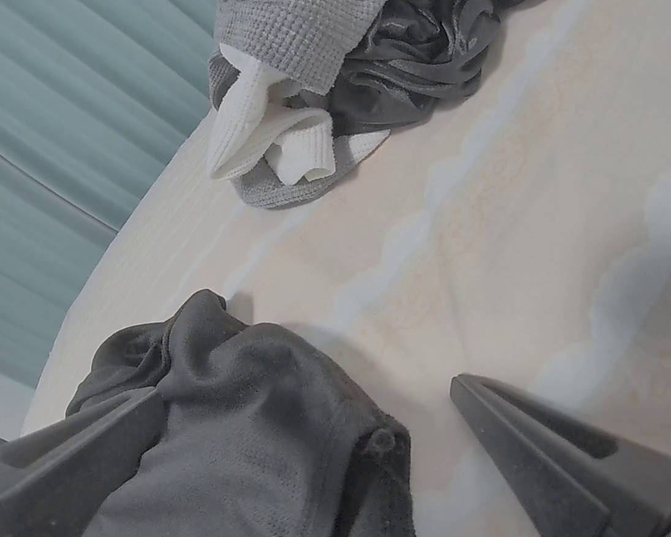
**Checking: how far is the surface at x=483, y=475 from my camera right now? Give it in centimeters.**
approx. 6.8 cm

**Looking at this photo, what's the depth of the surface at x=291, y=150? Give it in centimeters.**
approx. 15.6 cm

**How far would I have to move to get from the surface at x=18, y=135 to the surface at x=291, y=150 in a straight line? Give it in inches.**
approx. 64.2 in

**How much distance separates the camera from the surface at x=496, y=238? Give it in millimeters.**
approx. 96 mm

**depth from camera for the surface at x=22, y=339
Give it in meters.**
approx. 1.455 m

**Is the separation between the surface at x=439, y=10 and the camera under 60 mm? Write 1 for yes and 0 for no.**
0

